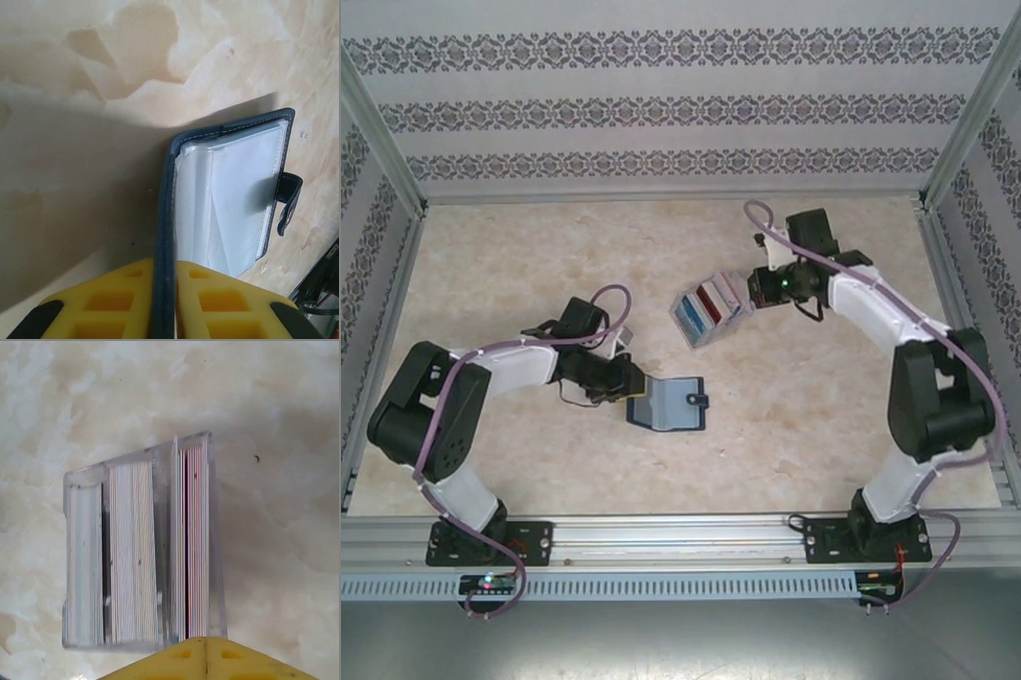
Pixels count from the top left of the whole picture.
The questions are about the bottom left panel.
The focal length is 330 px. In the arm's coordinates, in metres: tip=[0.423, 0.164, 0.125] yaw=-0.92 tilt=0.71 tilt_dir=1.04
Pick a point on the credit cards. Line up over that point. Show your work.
Credit cards: pixel (133, 550)
Going straight down, the gripper lands at: (265, 622)
Gap right in the image ~ -0.051 m
Gap up in the image ~ 0.037 m
Image right, in the arm's axes = (cos(yaw), sin(yaw)) = (cos(-0.92), sin(-0.92)) = (0.606, -0.796)
Image up, in the arm's axes = (-sin(yaw), cos(yaw)) = (0.796, 0.606)
Move = gap right * image right + gap up * image up = -0.051 * (0.606, -0.796) + 0.037 * (0.796, 0.606) = (-0.001, 0.063) m
Goal = tip + move = (0.423, 0.164) + (-0.001, 0.063) = (0.422, 0.227) m
Length of the move = sqrt((-0.001)**2 + 0.063**2) = 0.063 m
Lined up before moving (within 0.02 m)? 0.063 >= 0.02, so no
